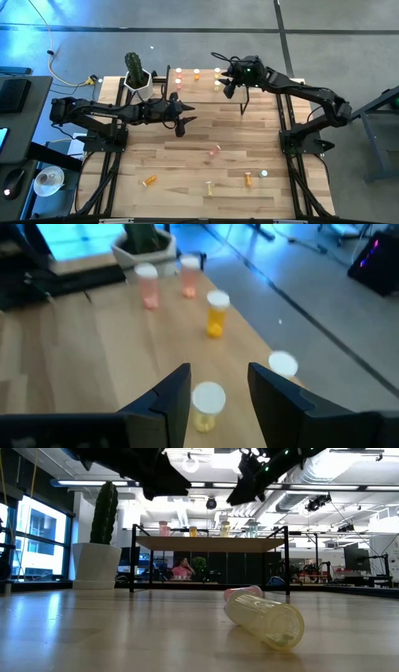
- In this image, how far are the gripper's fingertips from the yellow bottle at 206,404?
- From the end effector fingertips to the yellow bottle at 206,404 it is 6 cm.
